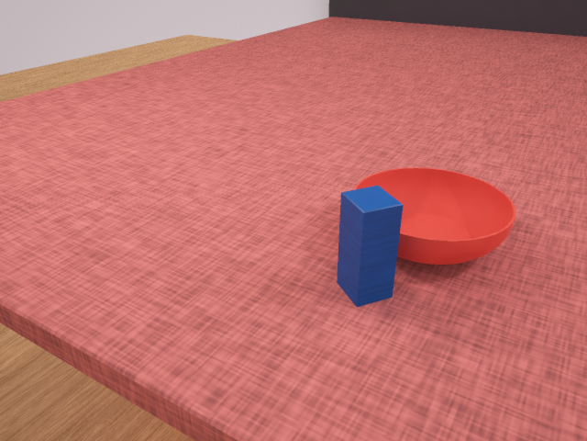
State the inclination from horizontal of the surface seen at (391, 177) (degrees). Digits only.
83
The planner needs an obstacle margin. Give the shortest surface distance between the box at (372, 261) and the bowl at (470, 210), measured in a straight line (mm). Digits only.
8
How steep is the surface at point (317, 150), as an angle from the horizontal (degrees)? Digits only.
0
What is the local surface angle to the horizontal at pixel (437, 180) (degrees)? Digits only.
78
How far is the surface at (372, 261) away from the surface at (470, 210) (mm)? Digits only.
173
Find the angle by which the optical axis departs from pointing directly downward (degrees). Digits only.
60
